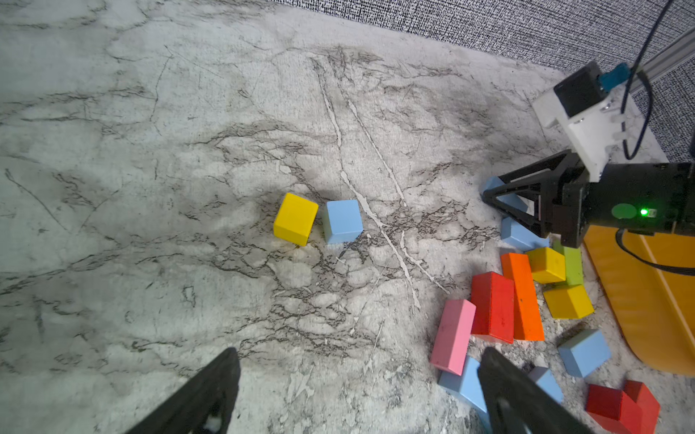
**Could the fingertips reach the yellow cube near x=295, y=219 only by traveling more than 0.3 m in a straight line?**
Nope.

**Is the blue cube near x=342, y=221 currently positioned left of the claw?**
Yep.

